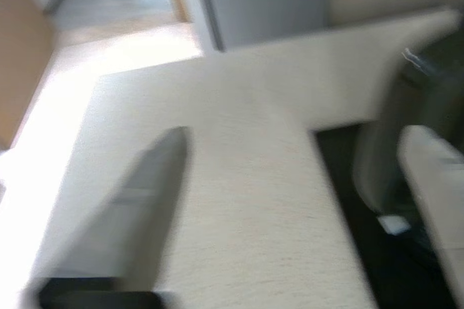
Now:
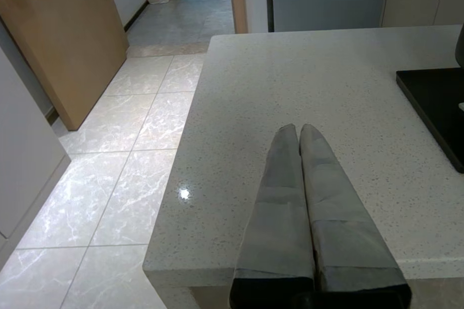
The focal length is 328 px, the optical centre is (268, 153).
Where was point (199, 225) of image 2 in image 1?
out of view
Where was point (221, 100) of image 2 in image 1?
[88, 200]
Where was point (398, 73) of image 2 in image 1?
[315, 130]
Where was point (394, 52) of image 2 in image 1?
[316, 81]
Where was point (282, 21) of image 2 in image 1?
out of view
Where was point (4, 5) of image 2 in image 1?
out of view
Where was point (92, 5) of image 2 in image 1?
out of view
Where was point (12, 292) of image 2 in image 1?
out of view
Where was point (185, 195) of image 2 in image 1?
out of view
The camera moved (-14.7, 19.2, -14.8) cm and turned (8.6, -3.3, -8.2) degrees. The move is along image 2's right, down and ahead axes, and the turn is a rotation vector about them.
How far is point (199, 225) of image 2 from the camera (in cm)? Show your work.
Match in image 1: out of view, so can't triangulate
Estimated depth ~ 38.9 cm
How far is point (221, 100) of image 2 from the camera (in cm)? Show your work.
Match in image 1: (88, 200)
Lens distortion: small
With the camera's turn undone = (88, 200) rotated by (-8.6, 3.3, 8.2) degrees = (99, 224)
Shift in y = 224 - 100 = 124 px
Pixels from centre = 224 - 153 = 71 px
Depth = (focal length * move down - pixels from centre * move ahead) / shift = (328 * 19.2 - 71 * (-14.8)) / 124 = (6297.6 - (-1050.8)) / 124 = 7348.4 / 124 = 59.3 cm
